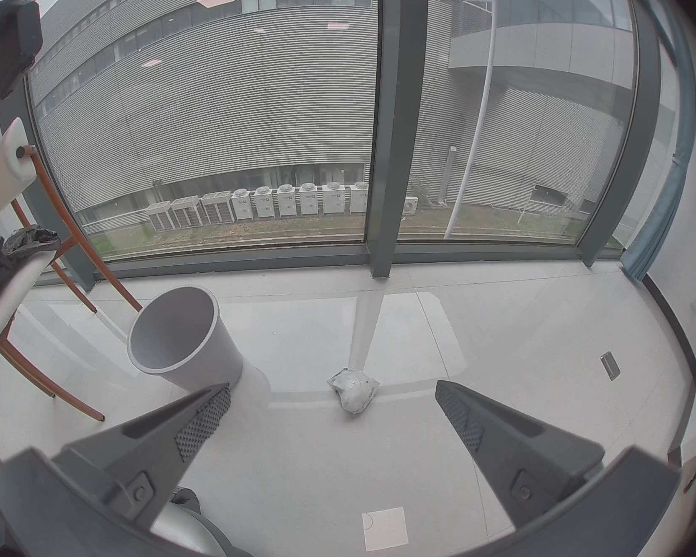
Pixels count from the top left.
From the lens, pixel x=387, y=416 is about 19.1 inches away.
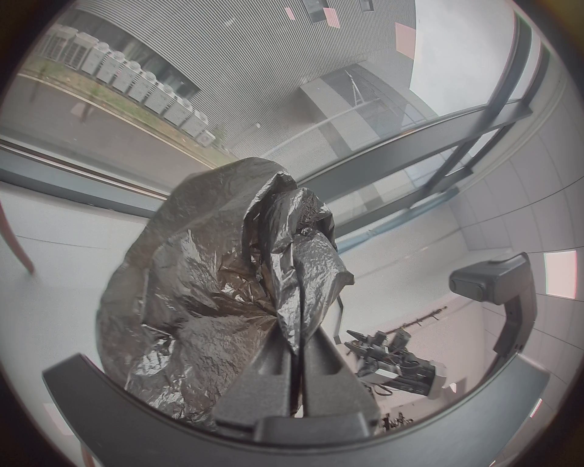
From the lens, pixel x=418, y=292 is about 78.8 inches away.
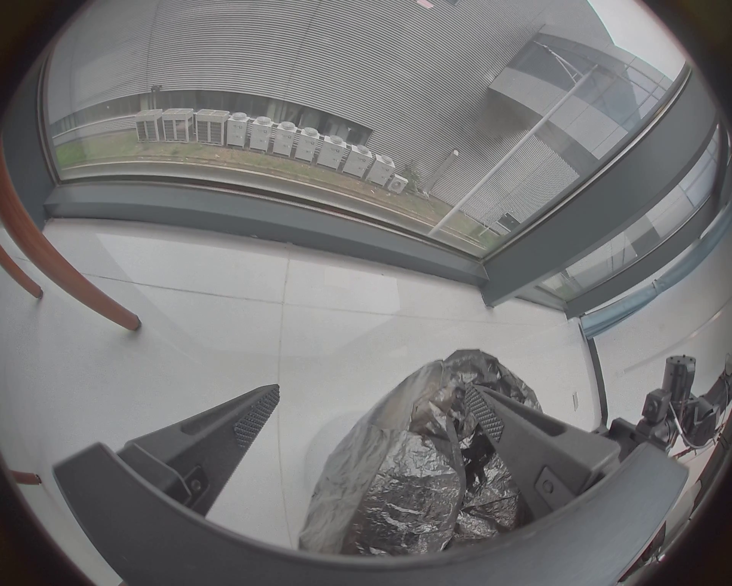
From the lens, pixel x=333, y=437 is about 11.2 inches away.
